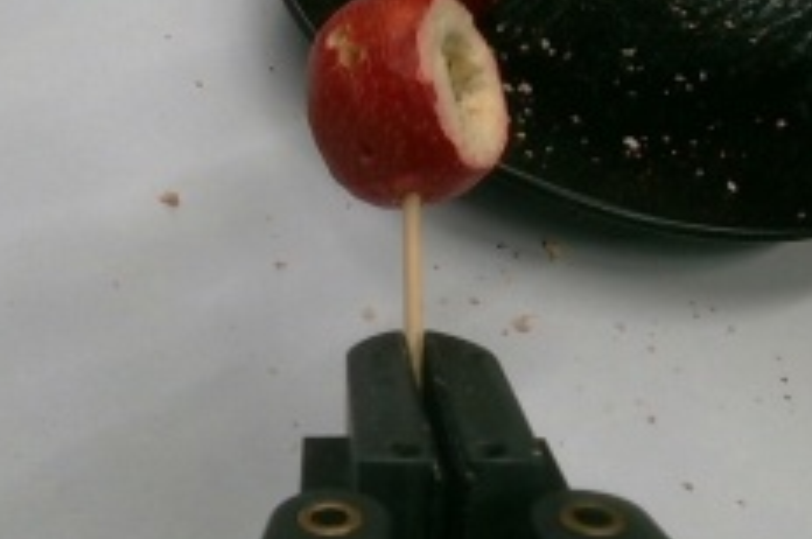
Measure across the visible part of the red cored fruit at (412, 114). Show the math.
Real size ≈ 2.5 cm
Edge pixels: (356, 3), (452, 194)
Size in pixels = sqrt((452 - 356)^2 + (194 - 3)^2) = 214 px
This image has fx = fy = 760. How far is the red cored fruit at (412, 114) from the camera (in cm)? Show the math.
Distance from the camera = focal length * real size / size in pixels = 760 * 2.5 / 214 = 8.9 cm
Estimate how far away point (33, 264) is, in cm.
16.5
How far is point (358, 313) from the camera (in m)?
0.174
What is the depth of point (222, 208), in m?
0.186
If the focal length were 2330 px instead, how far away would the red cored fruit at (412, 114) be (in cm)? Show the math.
Distance from the camera = focal length * real size / size in pixels = 2330 * 2.5 / 214 = 27.2 cm
